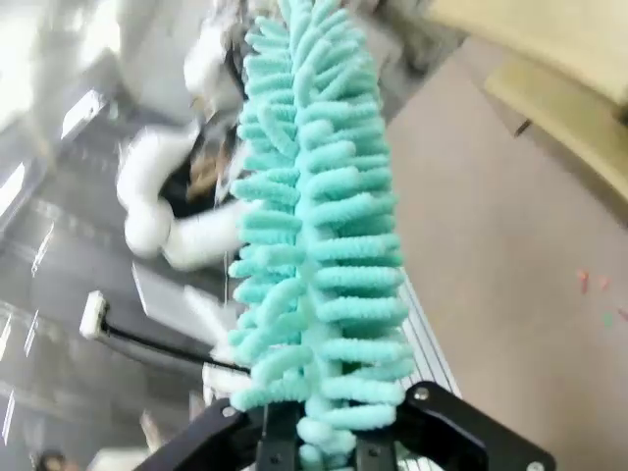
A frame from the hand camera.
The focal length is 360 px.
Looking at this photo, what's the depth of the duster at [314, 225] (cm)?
about 11.0 cm
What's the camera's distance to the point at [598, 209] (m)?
about 0.453 m
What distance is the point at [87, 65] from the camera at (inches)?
about 115.2 in
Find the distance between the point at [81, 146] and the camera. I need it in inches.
about 138.9 in
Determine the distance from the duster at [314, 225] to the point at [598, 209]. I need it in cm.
about 58.5 cm
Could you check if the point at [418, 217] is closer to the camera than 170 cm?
yes
